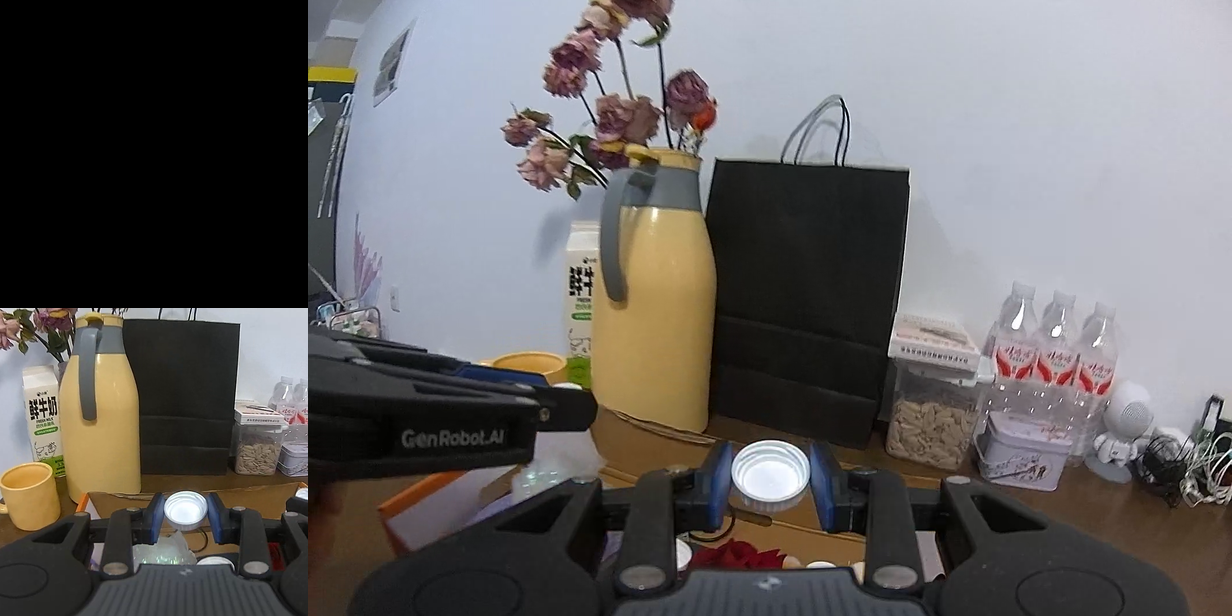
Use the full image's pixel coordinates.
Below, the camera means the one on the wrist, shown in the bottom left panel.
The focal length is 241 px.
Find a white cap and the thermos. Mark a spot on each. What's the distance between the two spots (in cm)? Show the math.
White cap: at (186, 510), depth ≈ 12.9 cm
Thermos: at (101, 430), depth ≈ 33.9 cm
Offset in the image plane ≈ 13.5 cm
Depth offset = 33.9 - 12.9 = 21.0 cm
Distance = sqrt(offset in the image plane^2 + depth offset^2) = sqrt(13.5^2 + 21.0^2) = 25.0 cm
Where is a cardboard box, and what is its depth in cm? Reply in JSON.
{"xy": [252, 498], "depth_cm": 34.2}
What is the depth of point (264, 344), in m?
0.565
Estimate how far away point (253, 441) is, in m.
0.508
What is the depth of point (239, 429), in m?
0.503
